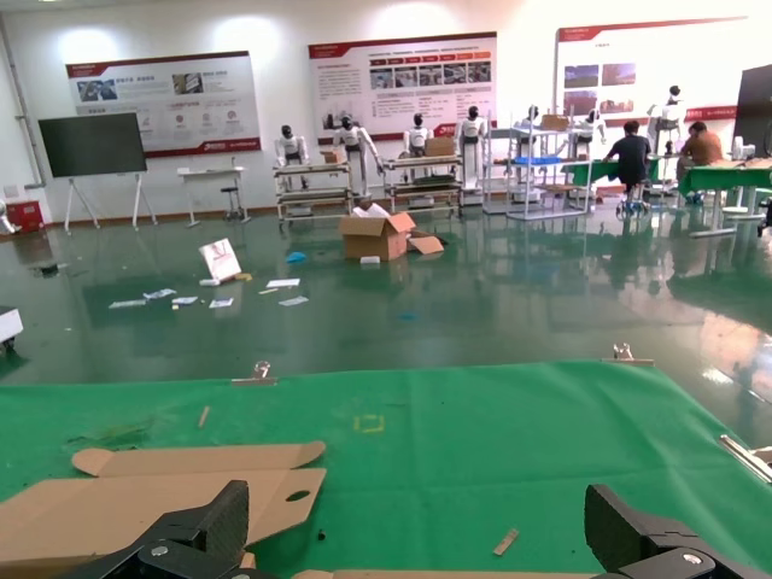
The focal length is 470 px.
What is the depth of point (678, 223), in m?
5.866
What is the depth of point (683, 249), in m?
4.793
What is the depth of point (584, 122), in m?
6.459
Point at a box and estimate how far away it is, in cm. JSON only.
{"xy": [374, 235], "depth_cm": 417.5}
